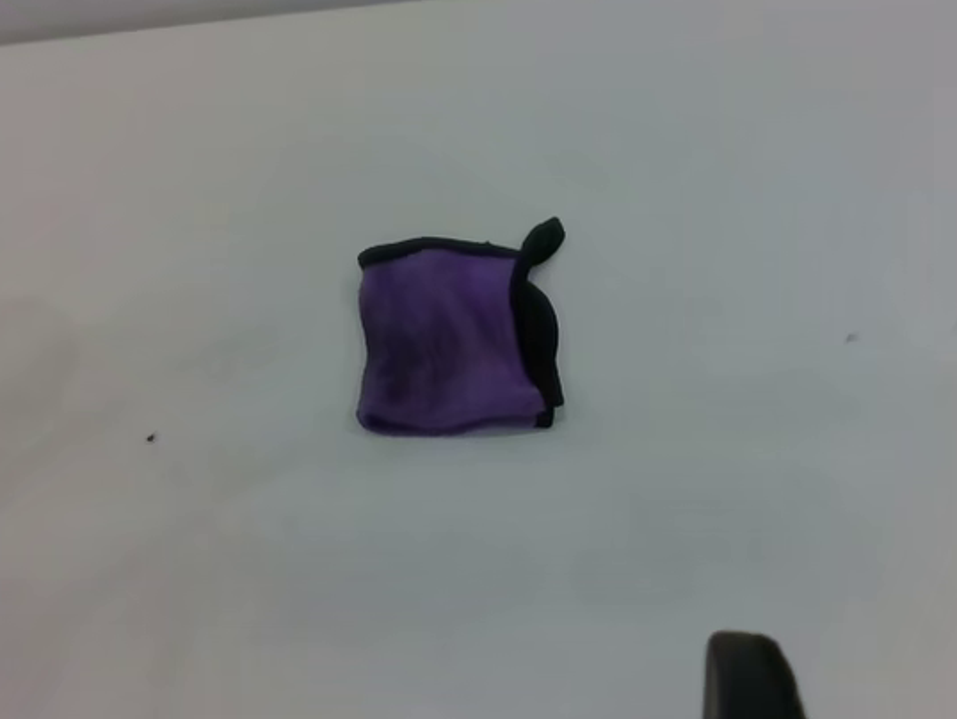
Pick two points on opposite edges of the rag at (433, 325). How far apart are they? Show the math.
True size ≈ 10.7 cm
Endpoints: (362, 325), (558, 327)
Apparent size = √((558 − 362)² + (327 − 325)²) = 196 px
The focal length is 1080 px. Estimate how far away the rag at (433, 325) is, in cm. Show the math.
Depth = focal length × true size / apparent size = 1080 × 10.7 / 196 = 59.0 cm
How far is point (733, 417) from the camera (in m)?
0.557
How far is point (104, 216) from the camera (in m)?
0.662
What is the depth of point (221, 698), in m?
0.498
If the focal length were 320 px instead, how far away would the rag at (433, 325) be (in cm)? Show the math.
Depth = focal length × true size / apparent size = 320 × 10.7 / 196 = 17.5 cm
